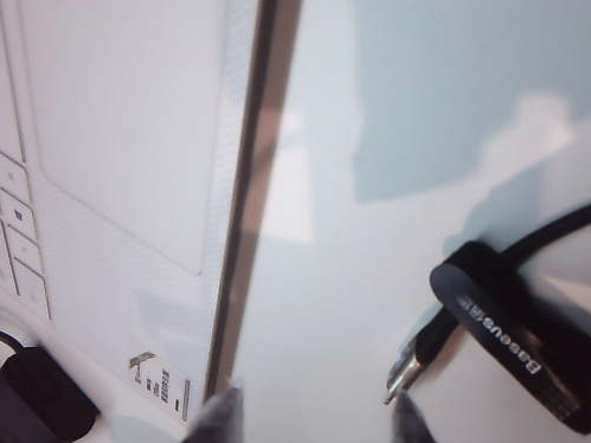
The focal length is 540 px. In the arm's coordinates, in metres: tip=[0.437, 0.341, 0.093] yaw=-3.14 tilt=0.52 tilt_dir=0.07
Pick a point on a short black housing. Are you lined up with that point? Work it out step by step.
Short black housing: pixel (408, 366)
Where the gripper would land: (428, 253)
Error right in the picture ≈ 0.002 m
Error up in the picture ≈ -0.029 m
Picture right, in the arm's axes = (cos(yaw), sin(yaw)) = (cos(-3.14), sin(-3.14)) = (-1.000, -0.002)
Picture up, in the arm's axes = (-sin(yaw), cos(yaw)) = (0.002, -1.000)
Move = error right × picture right + error up × picture up = 0.002 × (-1.000, -0.002) + (-0.029) × (0.002, -1.000) = (-0.002, 0.029) m
New position = tip + move = (0.437, 0.341) + (-0.002, 0.029) = (0.435, 0.370) m
Distance to move = √((-0.002)² + 0.029²) = 0.029 m
Lined up (within 0.02 m)? 0.029 ≥ 0.02, so no
